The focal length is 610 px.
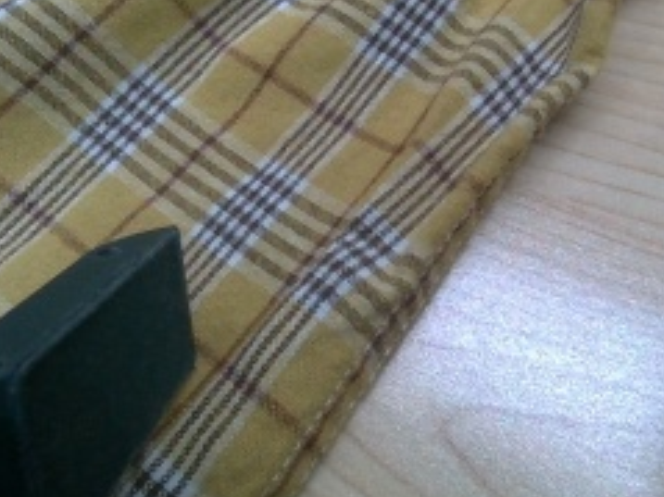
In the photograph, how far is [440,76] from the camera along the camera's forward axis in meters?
0.118

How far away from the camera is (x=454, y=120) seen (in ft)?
0.370

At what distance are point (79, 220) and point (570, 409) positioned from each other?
3.58 inches

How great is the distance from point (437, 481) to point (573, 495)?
2.1 centimetres

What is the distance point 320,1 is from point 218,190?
46mm

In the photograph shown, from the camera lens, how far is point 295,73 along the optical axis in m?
0.120

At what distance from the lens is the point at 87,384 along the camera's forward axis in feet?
0.220

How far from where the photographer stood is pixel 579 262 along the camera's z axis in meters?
0.106

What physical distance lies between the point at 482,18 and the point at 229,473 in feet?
0.320

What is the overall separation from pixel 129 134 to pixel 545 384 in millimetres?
88

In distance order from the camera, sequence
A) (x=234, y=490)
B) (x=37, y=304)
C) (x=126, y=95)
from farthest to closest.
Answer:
(x=126, y=95)
(x=234, y=490)
(x=37, y=304)

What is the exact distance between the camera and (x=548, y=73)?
0.375 feet

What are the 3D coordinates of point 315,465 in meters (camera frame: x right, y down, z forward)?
(-0.002, 0.034, 0.099)

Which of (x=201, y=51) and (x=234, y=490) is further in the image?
(x=201, y=51)

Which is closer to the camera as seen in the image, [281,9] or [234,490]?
[234,490]

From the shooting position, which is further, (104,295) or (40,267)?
(40,267)

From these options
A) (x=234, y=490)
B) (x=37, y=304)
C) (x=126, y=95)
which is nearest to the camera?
(x=37, y=304)

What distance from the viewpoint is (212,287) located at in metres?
0.107

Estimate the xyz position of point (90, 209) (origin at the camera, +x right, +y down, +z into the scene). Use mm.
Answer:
(-42, -7, 115)

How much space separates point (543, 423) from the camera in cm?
9.6

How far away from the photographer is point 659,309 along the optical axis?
0.329ft

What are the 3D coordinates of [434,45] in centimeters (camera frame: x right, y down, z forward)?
(2.1, -4.1, 12.0)
